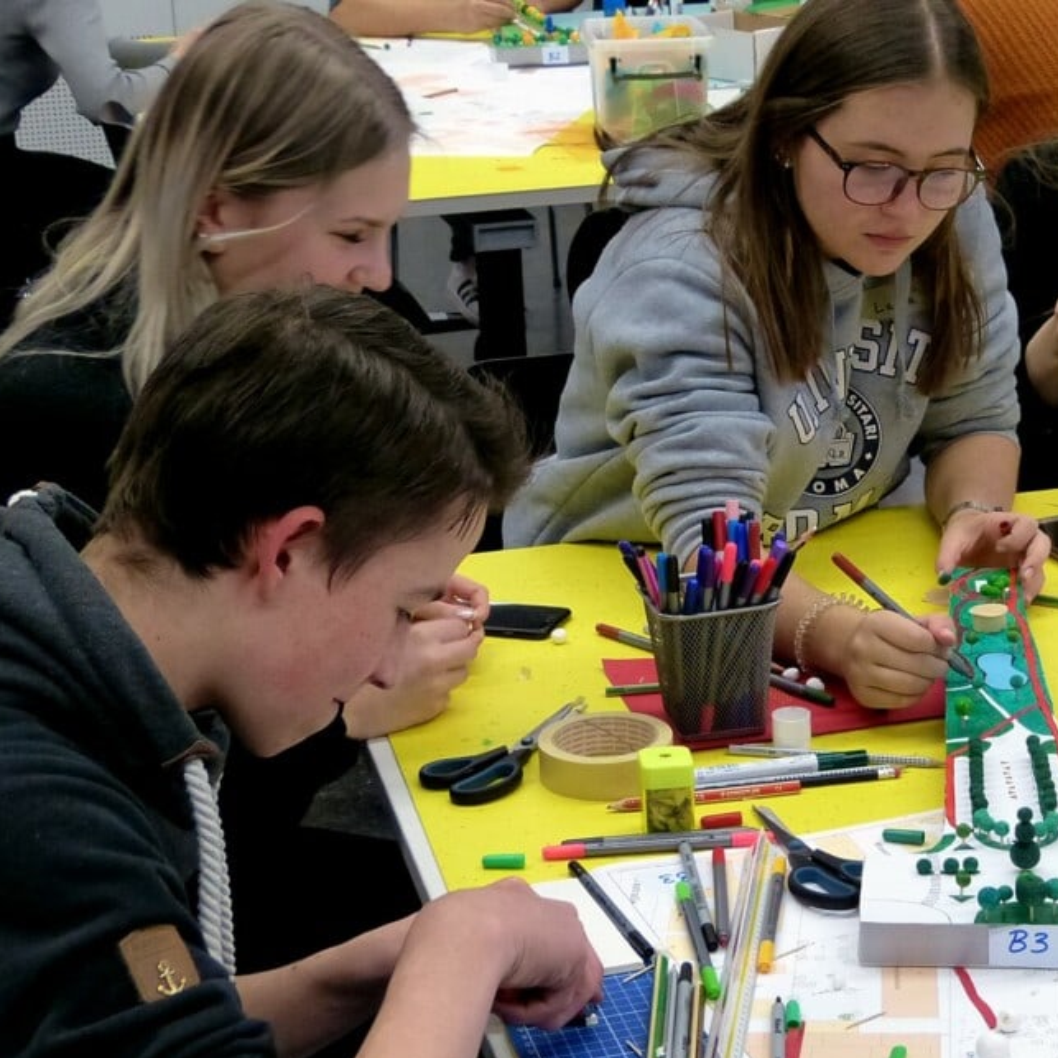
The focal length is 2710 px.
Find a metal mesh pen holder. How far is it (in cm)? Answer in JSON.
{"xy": [714, 672], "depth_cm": 185.4}
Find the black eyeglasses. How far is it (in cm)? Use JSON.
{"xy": [897, 178], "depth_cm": 205.9}
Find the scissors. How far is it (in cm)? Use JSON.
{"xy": [489, 765], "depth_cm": 184.1}
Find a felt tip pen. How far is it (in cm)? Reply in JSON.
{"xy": [644, 844], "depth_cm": 174.3}
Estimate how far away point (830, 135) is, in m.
2.067
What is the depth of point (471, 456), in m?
1.560
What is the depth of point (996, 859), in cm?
166.1
